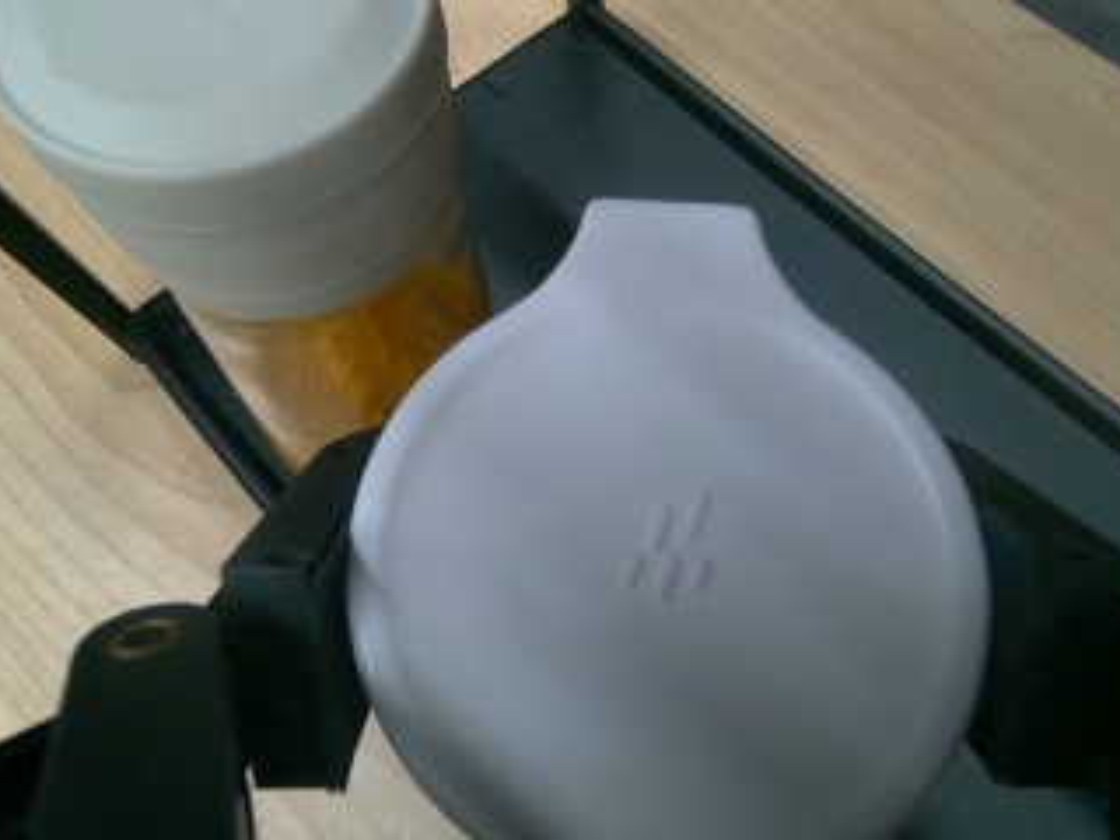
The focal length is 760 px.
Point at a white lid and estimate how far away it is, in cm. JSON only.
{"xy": [670, 568], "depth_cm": 5.9}
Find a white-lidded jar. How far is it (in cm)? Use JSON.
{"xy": [236, 124], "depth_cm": 8.6}
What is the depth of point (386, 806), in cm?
19.6
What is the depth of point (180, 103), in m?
0.086
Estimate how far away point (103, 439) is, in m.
0.233
